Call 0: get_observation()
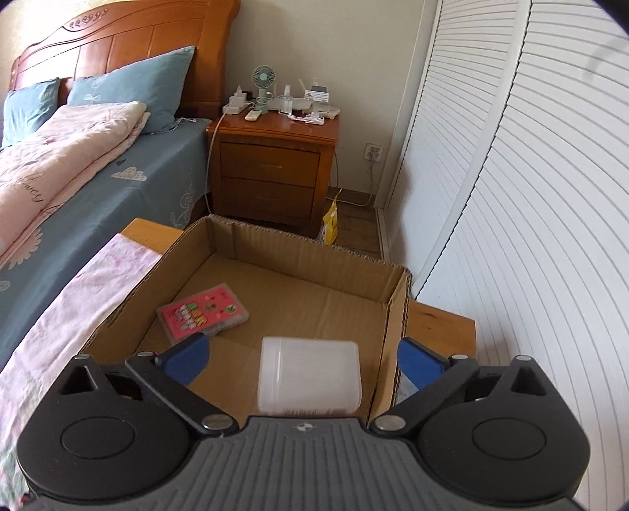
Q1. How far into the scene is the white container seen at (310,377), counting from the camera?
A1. 0.225 m.

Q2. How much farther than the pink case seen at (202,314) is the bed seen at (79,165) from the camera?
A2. 0.348 m.

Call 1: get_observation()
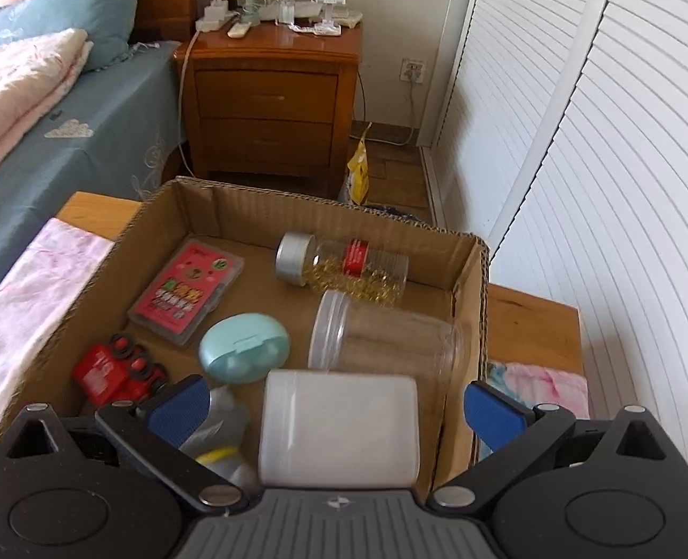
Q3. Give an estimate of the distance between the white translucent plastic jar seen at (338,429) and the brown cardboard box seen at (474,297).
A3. 0.131 m.

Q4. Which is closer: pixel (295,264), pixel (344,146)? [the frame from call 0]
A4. Pixel (295,264).

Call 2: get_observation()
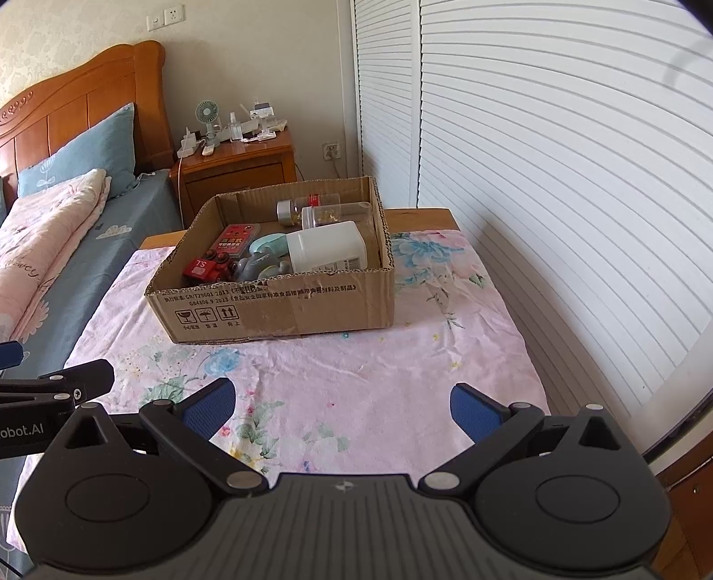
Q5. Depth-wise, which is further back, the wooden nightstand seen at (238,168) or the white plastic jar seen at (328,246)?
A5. The wooden nightstand.

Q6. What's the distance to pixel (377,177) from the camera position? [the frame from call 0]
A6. 1.447 m.

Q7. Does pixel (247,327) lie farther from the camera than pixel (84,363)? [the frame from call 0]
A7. Yes.

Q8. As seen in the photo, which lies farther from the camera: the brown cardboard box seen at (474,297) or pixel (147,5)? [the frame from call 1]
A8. Pixel (147,5).

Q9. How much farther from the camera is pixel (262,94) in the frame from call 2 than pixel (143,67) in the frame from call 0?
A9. 0.471 m.

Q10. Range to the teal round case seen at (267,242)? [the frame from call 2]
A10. 0.416 m.

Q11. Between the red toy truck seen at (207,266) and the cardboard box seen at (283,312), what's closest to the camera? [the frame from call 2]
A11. The cardboard box.

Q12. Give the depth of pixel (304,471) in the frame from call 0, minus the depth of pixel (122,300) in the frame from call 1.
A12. -0.222 m.

